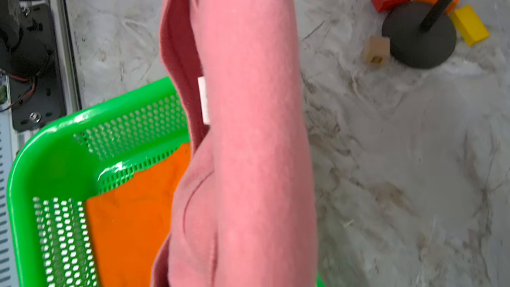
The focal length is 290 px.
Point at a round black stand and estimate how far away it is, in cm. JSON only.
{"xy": [420, 48], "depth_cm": 44.9}
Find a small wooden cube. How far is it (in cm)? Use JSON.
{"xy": [377, 48], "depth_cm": 43.6}
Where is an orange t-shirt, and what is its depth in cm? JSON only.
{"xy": [130, 213], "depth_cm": 36.9}
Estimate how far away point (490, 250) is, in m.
0.381
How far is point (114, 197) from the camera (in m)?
0.377
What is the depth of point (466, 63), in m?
0.462
